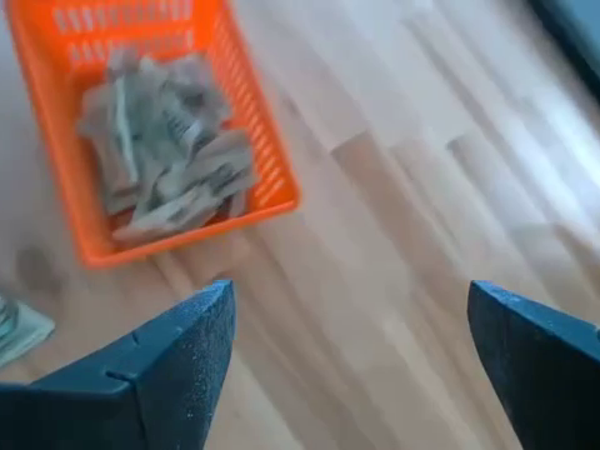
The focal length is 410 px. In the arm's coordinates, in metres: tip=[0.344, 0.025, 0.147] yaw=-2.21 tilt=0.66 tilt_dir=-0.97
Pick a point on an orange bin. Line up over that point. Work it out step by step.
Orange bin: at (69, 31)
Where the gripper would land: (273, 318)
Gap right in the picture ≈ -0.130 m
Gap up in the picture ≈ 0.159 m
Picture right, in the arm's axes = (cos(yaw), sin(yaw)) = (cos(-2.21), sin(-2.21)) = (-0.597, -0.803)
Picture up, in the arm's axes = (-sin(yaw), cos(yaw)) = (0.803, -0.597)
Move = gap right × picture right + gap up × picture up = -0.130 × (-0.597, -0.803) + 0.159 × (0.803, -0.597) = (0.205, 0.009) m
New position = tip + move = (0.344, 0.025) + (0.205, 0.009) = (0.549, 0.034) m
Distance to move = √(0.205² + 0.009²) = 0.205 m
Already lined up (within 0.02 m)? 0.205 ≥ 0.02, so no
